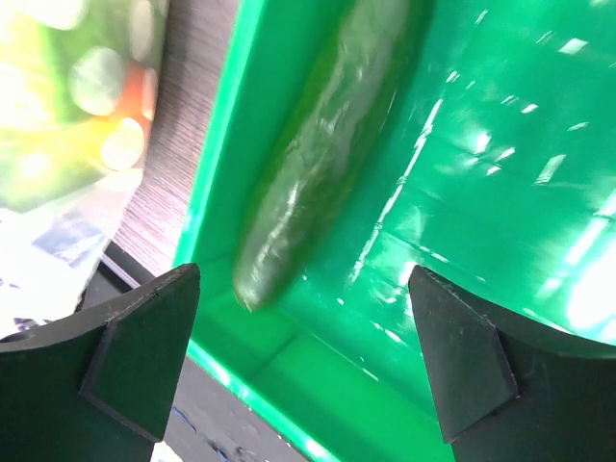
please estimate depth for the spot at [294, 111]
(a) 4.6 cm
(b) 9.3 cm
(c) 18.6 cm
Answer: (c)
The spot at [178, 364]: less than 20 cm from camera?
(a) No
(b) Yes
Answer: (b)
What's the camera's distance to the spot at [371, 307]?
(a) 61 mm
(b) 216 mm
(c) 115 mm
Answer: (b)
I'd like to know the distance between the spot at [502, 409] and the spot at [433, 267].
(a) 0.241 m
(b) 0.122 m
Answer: (b)
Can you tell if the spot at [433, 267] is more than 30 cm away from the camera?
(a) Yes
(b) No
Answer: (b)
